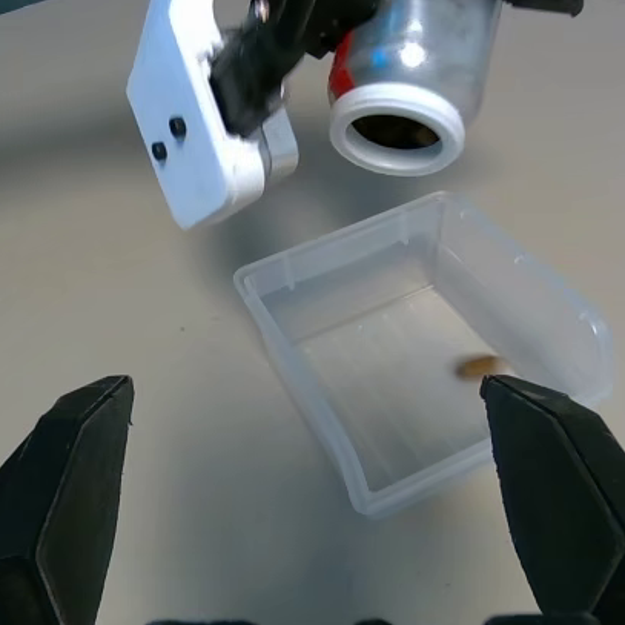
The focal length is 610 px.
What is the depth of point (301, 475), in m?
0.236
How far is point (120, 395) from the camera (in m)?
0.117
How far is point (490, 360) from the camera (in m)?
0.257
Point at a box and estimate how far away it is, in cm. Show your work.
Position in the image: (423, 355)
Opposite edges: (295, 402), (545, 268)
Apparent span = √((545 - 295)² + (402 - 268)²) = 284 px
Physical span ≈ 12.4 cm
Depth = focal length × physical span / apparent span = 610 × 12.4 / 284 = 26.6 cm
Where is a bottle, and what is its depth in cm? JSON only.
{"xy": [415, 72], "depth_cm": 20.2}
